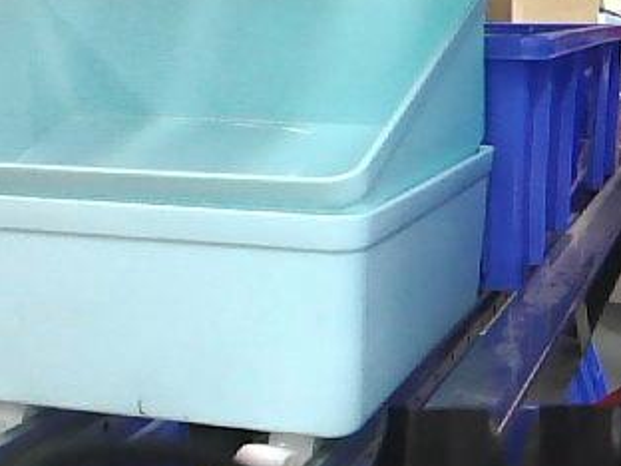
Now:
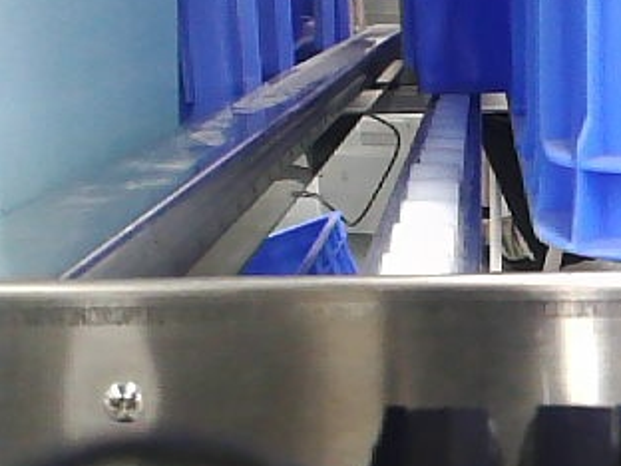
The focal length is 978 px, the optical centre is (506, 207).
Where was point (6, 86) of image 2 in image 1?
[374, 325]
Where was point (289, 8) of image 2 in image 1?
[569, 175]
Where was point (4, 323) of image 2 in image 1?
out of view
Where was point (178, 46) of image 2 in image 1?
[481, 234]
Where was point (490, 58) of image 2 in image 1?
out of view
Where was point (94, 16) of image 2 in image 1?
[431, 244]
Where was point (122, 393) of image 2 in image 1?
out of view
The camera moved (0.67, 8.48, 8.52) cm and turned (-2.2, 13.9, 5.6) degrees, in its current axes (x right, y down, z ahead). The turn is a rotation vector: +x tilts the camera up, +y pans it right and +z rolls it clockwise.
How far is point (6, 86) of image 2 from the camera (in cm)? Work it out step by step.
Match in image 1: (374, 325)
Lens distortion: small
Corrected for the turn = (374, 325) rotated by (2.2, -13.9, -5.6) degrees = (132, 318)
Shift in y = 318 - 86 = 232 px
Pixels from centre = 318 - 207 = 111 px
Depth = (focal length * move down - pixels from centre * move ahead) / shift = (978 * 8.48 - 111 * 8.52) / 232 = (8293.44 - 945.72) / 232 = 7347.72 / 232 = 31.7 cm
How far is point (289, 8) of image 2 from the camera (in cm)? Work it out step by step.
Match in image 1: (569, 175)
Lens distortion: small
Corrected for the turn = (569, 175) rotated by (2.2, -13.9, -5.6) degrees = (325, 142)
Shift in y = 142 - 8 = 134 px
Pixels from centre = 142 - 207 = -65 px
Depth = (focal length * move down - pixels from centre * move ahead) / shift = (978 * 8.48 - (-65) * 8.52) / 134 = (8293.44 - (-553.8)) / 134 = 8847.24 / 134 = 66.0 cm
